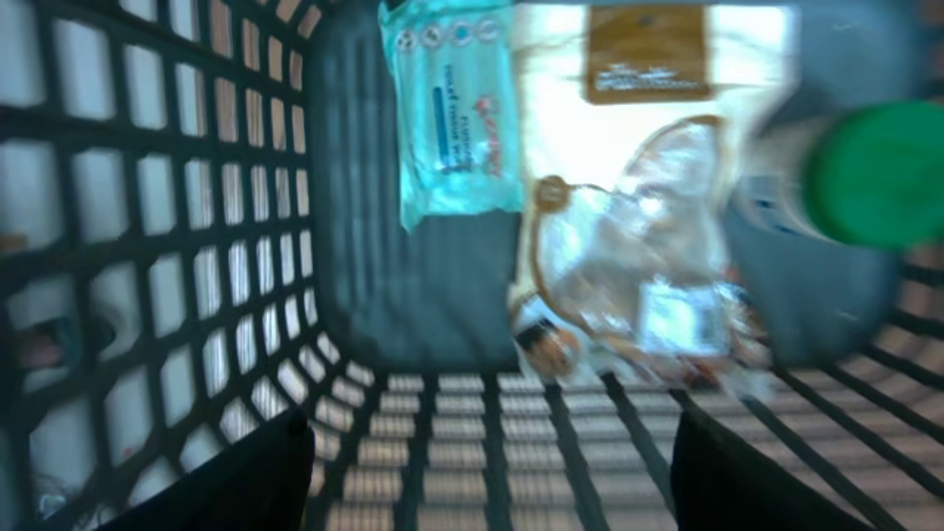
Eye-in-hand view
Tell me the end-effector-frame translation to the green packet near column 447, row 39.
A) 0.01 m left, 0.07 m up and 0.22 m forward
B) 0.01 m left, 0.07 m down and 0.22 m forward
A)
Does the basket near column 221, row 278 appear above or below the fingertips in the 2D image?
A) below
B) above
B)
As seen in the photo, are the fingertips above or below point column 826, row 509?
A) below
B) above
B)
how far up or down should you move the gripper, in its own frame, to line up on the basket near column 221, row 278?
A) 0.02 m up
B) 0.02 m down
B)
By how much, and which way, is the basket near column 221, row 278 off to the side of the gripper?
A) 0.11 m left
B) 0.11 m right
A)
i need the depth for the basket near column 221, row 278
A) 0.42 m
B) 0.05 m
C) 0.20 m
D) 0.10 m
C)
